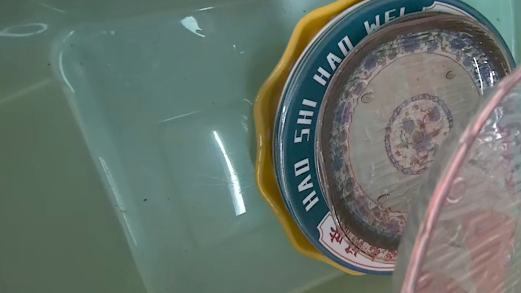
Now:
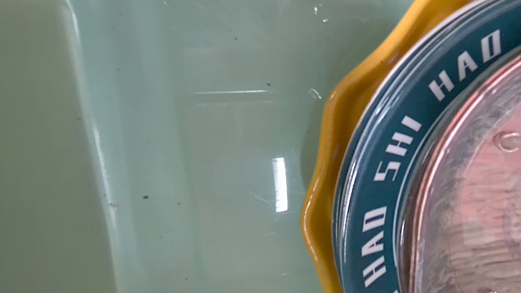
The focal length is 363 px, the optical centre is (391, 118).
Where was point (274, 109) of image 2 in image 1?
[221, 118]
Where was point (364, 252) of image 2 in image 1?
[300, 189]
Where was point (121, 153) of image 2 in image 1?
[121, 173]
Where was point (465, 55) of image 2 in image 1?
[330, 55]
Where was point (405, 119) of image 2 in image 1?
[304, 101]
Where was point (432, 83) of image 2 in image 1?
[315, 76]
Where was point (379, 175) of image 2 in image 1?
[297, 139]
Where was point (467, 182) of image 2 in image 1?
[355, 129]
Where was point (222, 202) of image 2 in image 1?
[199, 191]
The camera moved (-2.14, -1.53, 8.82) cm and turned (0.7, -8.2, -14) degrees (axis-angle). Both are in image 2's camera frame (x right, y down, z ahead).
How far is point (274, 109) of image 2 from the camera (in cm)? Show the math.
Same point in image 1: (221, 118)
Lens distortion: small
With the camera's turn undone = (221, 118) rotated by (-0.7, 8.2, 14) degrees = (285, 89)
Shift in y = 89 - 109 = -20 px
Pixels from centre = 89 - 118 = -29 px
Depth = (focal length · move down - pixels from centre · move ahead) / shift = (363 · (-1.53) - (-29) · 8.82) / (-20) = (-555.39 - (-255.78)) / (-20) = -299.61 / (-20) = 15.0 cm
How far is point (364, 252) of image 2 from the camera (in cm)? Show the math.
Same point in image 1: (300, 189)
Lens distortion: small, but non-square pixels can throw off triangulation
Depth ≈ 13.7 cm
